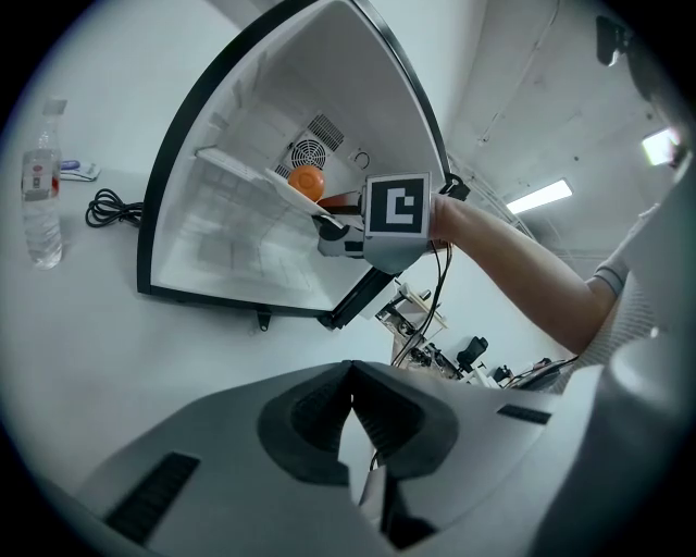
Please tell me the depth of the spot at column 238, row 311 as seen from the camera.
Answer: I'd say 27.8 centimetres.
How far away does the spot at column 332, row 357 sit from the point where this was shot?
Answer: It's about 36.7 centimetres away.
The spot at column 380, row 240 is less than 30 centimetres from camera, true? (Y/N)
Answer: Y
